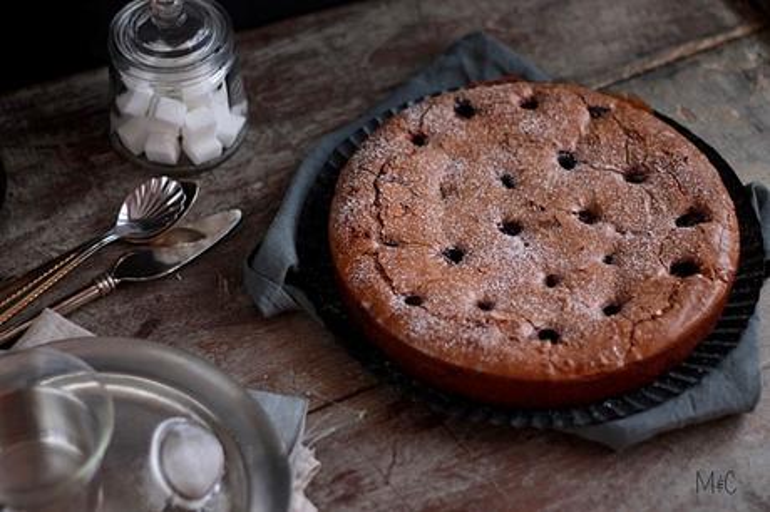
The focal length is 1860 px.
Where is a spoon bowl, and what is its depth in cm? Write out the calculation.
Location: (151, 209)
Opposite edges: (119, 235), (181, 184)
Size in the image = √((181 − 119)² + (235 − 184)²) = 80 px
True size ≈ 4.7 cm
Depth = focal length × true size / size in the image = 1860 × 4.7 / 80 = 109.3 cm
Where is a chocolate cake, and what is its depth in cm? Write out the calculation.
Location: (531, 243)
Opposite edges: (330, 230), (735, 256)
Size in the image = √((735 − 330)² + (256 − 230)²) = 406 px
True size ≈ 22.8 cm
Depth = focal length × true size / size in the image = 1860 × 22.8 / 406 = 104.5 cm
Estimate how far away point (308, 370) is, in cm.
103.8
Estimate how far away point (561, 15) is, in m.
1.25
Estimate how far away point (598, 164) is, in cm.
108.2
